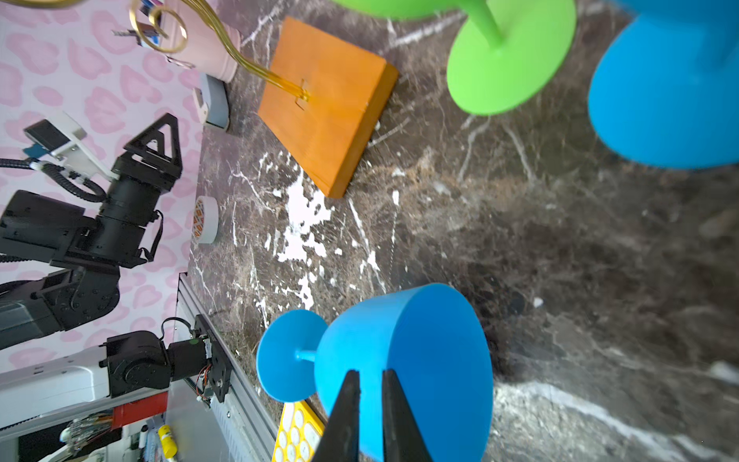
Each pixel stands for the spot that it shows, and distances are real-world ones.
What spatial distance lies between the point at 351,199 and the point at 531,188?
0.504 feet

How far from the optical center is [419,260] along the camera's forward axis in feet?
0.667

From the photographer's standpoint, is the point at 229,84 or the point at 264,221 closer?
the point at 264,221

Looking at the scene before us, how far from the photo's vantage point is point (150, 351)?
42.3cm

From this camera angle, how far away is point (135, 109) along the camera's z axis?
0.607 metres

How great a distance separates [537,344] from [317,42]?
316 mm

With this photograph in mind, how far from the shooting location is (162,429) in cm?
69.3

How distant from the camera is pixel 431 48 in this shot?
204 mm

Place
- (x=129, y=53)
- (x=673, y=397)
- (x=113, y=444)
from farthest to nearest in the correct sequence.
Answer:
(x=113, y=444) > (x=129, y=53) > (x=673, y=397)

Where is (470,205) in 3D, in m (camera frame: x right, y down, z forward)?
(0.068, -0.016, 0.179)

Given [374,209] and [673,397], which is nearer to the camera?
[673,397]

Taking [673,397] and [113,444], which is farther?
[113,444]

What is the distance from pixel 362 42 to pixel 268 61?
222mm

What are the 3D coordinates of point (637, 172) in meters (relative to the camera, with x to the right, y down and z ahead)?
(0.126, -0.026, 0.125)

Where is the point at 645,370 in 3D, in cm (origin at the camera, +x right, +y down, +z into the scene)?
(12.5, 5.9, 11.9)

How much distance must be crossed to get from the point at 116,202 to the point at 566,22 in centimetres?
51.4

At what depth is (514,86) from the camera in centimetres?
16.3

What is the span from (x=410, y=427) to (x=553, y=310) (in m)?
0.122

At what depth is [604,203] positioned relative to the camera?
13.2cm

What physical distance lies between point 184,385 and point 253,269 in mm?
466

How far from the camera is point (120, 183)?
36.8 centimetres

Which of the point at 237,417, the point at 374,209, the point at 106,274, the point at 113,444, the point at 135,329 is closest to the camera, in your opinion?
the point at 374,209

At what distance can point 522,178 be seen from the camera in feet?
0.517
